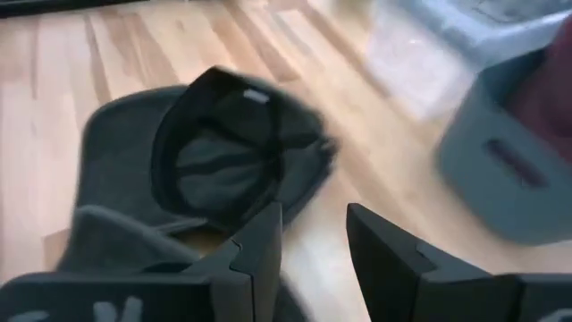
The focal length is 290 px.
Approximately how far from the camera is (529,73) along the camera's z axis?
13.79 inches

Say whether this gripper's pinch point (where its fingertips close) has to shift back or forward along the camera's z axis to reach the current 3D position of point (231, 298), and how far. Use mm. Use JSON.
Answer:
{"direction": "back", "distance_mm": 66}

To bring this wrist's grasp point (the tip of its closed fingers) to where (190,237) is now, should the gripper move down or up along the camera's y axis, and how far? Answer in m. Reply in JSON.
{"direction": "down", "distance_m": 0.055}

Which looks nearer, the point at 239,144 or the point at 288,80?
the point at 239,144

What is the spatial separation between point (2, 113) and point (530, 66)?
639mm

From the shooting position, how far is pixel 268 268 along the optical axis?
7.3 centimetres

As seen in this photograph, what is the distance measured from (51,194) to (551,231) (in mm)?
491

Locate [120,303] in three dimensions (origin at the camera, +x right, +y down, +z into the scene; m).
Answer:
(-0.021, 0.018, 0.036)

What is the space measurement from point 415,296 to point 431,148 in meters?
0.375

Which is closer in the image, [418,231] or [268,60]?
[418,231]

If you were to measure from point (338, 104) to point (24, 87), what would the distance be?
0.419 m

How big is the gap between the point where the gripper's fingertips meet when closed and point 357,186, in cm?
24.6

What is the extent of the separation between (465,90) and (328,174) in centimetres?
35.3

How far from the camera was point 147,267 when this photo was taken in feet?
0.698

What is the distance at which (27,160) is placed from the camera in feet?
1.034

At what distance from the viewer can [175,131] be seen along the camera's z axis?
33.4 centimetres

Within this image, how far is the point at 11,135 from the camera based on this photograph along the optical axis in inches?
13.01

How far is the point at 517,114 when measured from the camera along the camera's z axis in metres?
0.360

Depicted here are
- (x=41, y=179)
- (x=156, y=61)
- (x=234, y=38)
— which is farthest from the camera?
(x=234, y=38)

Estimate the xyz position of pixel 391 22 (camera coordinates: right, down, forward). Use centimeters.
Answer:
(20.8, -27.8, 57.2)

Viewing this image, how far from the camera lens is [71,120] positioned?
13.86 inches

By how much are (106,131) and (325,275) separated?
0.936 ft

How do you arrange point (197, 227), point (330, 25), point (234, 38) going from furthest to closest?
point (330, 25), point (234, 38), point (197, 227)

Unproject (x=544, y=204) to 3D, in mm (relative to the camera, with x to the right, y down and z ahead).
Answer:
(233, 38, 258)

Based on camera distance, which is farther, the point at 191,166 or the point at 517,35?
the point at 517,35

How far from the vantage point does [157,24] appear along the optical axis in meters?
0.484

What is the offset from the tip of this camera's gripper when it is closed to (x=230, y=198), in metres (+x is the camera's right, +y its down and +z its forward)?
(-0.069, 0.018, 0.191)
